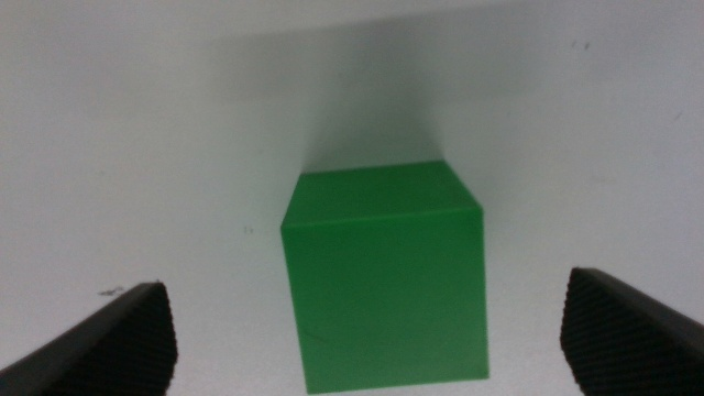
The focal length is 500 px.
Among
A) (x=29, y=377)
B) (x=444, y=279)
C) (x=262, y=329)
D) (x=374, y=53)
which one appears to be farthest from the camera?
(x=262, y=329)

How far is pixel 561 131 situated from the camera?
167 millimetres

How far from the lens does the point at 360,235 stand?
12.6cm

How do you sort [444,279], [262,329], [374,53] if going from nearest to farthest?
1. [444,279]
2. [374,53]
3. [262,329]

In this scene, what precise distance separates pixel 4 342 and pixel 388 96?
0.169 meters

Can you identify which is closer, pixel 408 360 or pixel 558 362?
pixel 408 360

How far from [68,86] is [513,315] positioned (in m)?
0.173

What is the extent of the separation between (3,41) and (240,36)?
0.074m

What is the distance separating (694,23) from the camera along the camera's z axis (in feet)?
0.511

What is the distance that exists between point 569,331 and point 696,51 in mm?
103

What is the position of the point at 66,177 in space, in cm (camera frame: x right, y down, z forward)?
(-9.6, -0.6, 16.8)

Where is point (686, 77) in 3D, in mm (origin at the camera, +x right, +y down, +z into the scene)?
(108, -39, 161)

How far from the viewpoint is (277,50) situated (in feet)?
0.516

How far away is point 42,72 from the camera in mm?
158

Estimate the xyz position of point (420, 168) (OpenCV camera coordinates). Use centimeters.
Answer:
(2.3, -0.9, 16.4)

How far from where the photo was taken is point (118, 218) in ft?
0.567

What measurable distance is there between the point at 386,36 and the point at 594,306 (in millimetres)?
98

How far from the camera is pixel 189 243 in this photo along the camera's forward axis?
0.177 meters

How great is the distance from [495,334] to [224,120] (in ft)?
0.416

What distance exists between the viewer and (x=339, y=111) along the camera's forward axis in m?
0.164

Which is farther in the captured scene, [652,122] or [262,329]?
[262,329]

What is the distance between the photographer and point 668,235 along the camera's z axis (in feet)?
0.586
